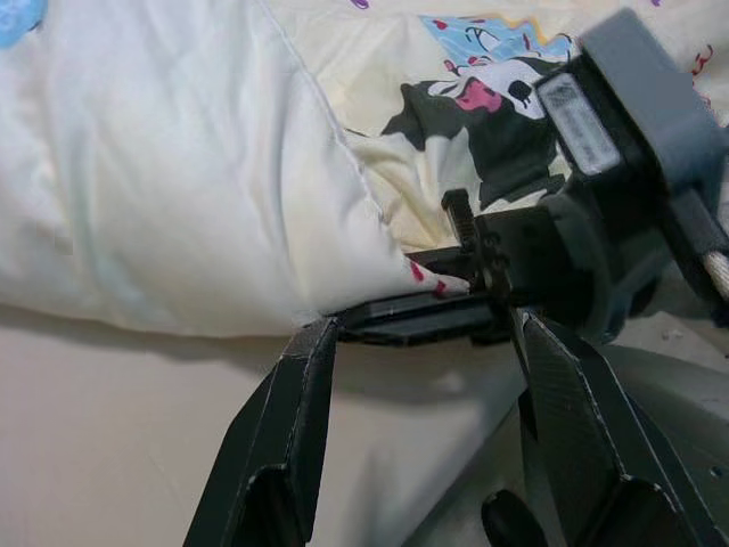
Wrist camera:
Pixel (476, 272) appears at a camera distance of 19.5cm.
Pixel (9, 350) is at a depth of 22.6cm.
Pixel (277, 511) sits 7.1cm from the camera.
The estimated depth of pixel (343, 251) from the camera is 17.0cm.
